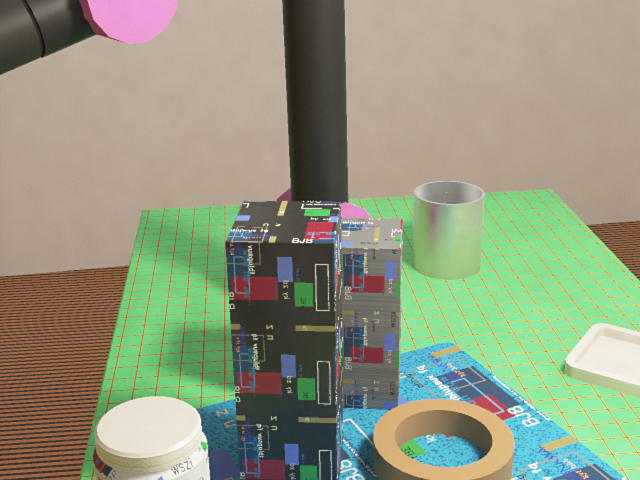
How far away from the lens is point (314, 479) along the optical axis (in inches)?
26.91

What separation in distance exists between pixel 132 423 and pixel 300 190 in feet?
1.162

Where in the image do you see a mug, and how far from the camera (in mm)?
(447, 229), 1014 mm

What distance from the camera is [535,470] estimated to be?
0.717 metres

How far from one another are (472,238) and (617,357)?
22.3cm

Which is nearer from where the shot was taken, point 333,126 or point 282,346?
point 282,346

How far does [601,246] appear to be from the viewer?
3.662 feet

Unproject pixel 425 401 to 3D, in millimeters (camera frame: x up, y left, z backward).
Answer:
(-134, -88, -765)

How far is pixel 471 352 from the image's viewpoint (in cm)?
88.8

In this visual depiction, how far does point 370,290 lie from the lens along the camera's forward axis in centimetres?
75.4

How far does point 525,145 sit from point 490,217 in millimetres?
2050

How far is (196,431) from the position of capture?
593 mm

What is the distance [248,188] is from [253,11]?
22.74 inches

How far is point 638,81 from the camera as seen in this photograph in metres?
3.162

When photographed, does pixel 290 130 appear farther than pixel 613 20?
No

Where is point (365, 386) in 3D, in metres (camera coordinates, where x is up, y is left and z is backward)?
(-0.126, -0.039, -0.790)

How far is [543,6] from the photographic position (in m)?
3.000

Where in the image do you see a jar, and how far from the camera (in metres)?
(151,442), 0.580 metres

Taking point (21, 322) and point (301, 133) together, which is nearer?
point (301, 133)
